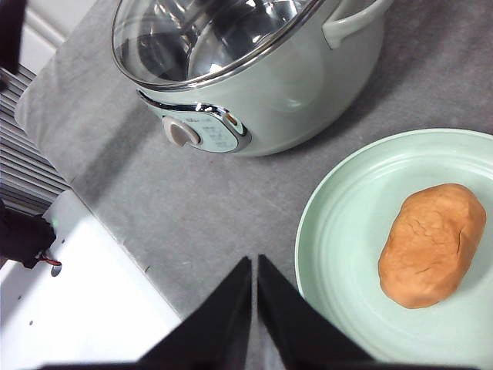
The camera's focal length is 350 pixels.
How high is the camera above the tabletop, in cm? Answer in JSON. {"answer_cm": 30.1}
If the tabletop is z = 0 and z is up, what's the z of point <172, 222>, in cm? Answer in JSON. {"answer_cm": 0.0}
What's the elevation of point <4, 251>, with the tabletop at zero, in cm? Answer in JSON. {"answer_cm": 5.0}
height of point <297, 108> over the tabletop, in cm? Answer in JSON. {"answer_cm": 7.0}
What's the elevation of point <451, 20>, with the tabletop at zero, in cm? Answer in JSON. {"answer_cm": 0.0}
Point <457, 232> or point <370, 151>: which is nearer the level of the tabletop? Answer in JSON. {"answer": "point <370, 151>"}
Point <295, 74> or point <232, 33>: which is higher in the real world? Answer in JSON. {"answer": "point <295, 74>"}
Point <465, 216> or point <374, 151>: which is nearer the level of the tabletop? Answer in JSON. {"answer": "point <374, 151>"}
